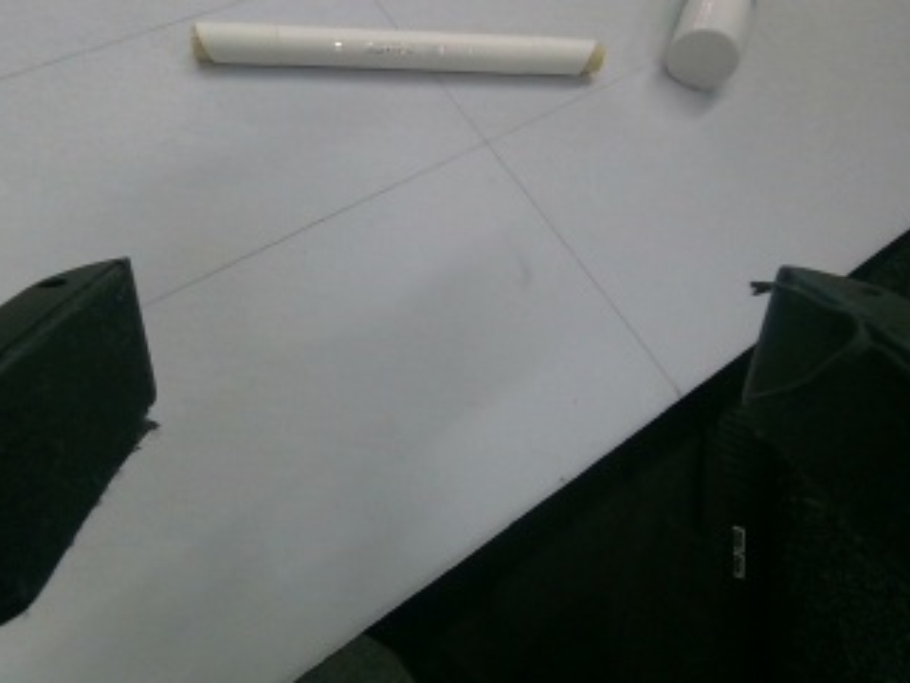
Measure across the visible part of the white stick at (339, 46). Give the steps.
True size: about 14.6 cm
Edge pixels: (194, 42), (603, 56)
Size in pixels = sqrt((603 - 194)^2 + (56 - 42)^2) = 409 px
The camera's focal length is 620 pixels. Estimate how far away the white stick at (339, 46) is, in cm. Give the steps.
Distance = focal length * true size / size in pixels = 620 * 14.6 / 409 = 22.1 cm
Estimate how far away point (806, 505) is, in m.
0.226
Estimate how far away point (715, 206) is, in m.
0.223
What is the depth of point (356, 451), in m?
0.170
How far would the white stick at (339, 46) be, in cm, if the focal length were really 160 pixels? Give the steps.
Distance = focal length * true size / size in pixels = 160 * 14.6 / 409 = 5.7 cm
